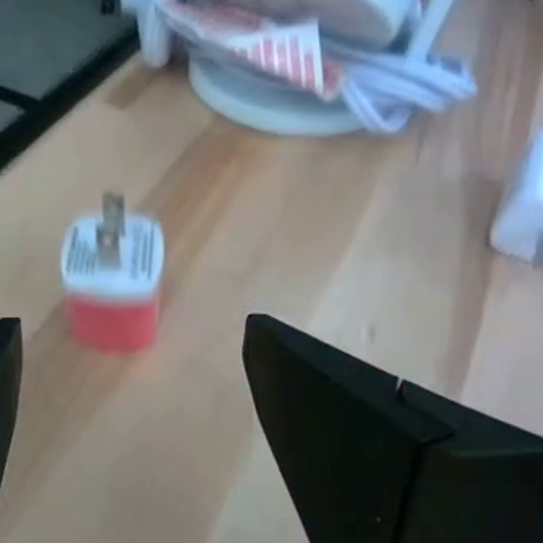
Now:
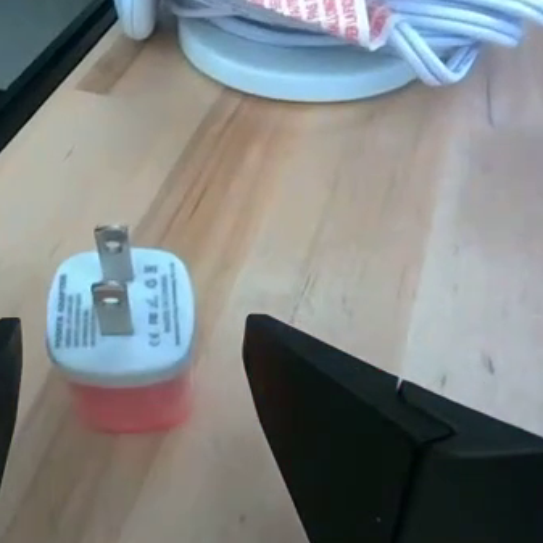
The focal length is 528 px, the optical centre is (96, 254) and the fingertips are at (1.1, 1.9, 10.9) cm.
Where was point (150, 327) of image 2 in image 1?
[132, 266]
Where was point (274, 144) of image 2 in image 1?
[248, 163]
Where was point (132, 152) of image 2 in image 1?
[137, 155]
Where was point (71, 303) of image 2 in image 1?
[80, 245]
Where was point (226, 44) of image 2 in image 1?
[224, 81]
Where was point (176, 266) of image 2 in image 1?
[155, 230]
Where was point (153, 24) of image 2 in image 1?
[169, 57]
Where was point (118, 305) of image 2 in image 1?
[112, 246]
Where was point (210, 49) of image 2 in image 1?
[211, 83]
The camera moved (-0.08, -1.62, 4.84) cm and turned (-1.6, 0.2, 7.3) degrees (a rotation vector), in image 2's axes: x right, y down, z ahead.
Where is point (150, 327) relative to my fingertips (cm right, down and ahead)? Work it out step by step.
Same point in image 1: (132, 266)
Lens distortion: small
With the camera's turn undone = (132, 266) rotated by (1.6, -0.2, -7.3) degrees = (130, 247)
Shift in y = 247 - 327 = -80 px
Pixels from centre = 247 - 254 = -7 px
Depth = (focal length × move down - pixels from centre × move ahead) / shift = (528 × (-1.62) - (-7) × 4.84) / (-80) = (-855.36 - (-33.88)) / (-80) = -821.48 / (-80) = 10.3 cm
Right of the camera = (x - centre x) × depth / focal length = (150 - 96) × 10.3 / 528 = 1.1 cm
Down from the camera = (y - centre y) × depth / focal length = (327 - 254) × 10.3 / 528 = 1.4 cm
From the fingertips = (right, down, depth) - fingertips = (1.1, 1.4, 10.3) - (1.1, 1.9, 10.9) = (0.0, -0.5, -0.6) cm
Between the fingers? yes
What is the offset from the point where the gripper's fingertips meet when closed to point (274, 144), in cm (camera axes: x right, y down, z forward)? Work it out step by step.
Same point in image 1: (248, 163)
Lens distortion: small
With the camera's turn undone = (248, 163) rotated by (1.6, -0.2, -7.3) degrees = (233, 129)
Shift in x = 233 - 274 = -41 px
Pixels from centre = 233 - 96 = 137 px
Depth = (focal length × move right - pixels from centre × move ahead) / shift = (528 × (-0.08) - 137 × 4.84) / (-41) = (-42.24 - 663.08) / (-41) = -705.32 / (-41) = 17.2 cm
Right of the camera = (x - centre x) × depth / focal length = (274 - 96) × 17.2 / 528 = 5.8 cm
Down from the camera = (y - centre y) × depth / focal length = (144 - 254) × 17.2 / 528 = -3.6 cm
From the fingertips = (right, down, depth) - fingertips = (5.8, -3.6, 17.2) - (1.1, 1.9, 10.9) = (4.7, -5.5, 6.3) cm
Between the fingers? no
